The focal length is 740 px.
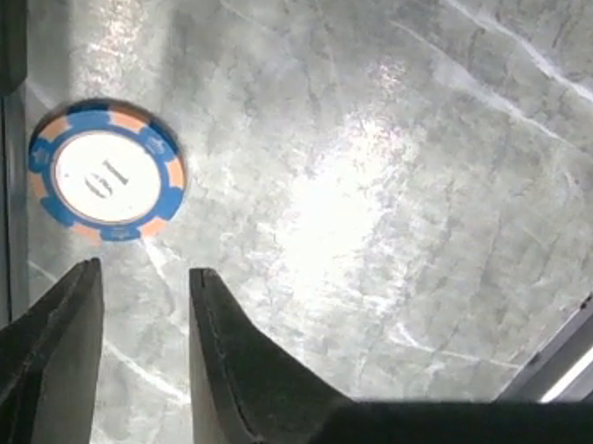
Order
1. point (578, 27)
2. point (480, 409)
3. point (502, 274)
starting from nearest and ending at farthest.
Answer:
point (480, 409), point (578, 27), point (502, 274)

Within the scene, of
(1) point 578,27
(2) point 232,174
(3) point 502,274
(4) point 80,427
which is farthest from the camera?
(3) point 502,274

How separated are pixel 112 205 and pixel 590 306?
13.0 cm

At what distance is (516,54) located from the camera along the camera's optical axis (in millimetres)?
165

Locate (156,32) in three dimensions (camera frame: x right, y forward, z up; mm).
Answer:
(-31, 159, 42)

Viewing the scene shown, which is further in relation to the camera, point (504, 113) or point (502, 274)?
point (502, 274)

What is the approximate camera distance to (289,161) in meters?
0.180

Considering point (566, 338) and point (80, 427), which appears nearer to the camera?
point (80, 427)

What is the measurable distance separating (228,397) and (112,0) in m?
0.105

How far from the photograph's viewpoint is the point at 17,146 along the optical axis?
6.43 inches

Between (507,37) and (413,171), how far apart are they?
0.037 metres

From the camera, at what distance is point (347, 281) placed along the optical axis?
20.3cm

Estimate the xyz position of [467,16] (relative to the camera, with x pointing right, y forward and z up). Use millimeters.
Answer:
(35, 159, 43)

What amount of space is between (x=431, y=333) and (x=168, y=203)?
3.29 inches

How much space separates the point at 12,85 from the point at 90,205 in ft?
0.161

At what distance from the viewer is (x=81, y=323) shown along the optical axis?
122mm

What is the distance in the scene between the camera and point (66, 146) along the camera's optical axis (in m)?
0.175

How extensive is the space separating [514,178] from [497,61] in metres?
0.031

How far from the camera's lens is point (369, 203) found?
188mm

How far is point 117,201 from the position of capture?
0.613 feet

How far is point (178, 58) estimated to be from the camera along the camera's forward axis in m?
0.163

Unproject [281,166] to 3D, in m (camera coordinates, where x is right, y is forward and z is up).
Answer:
(-0.004, 0.181, 0.014)

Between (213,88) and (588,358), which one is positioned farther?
(588,358)
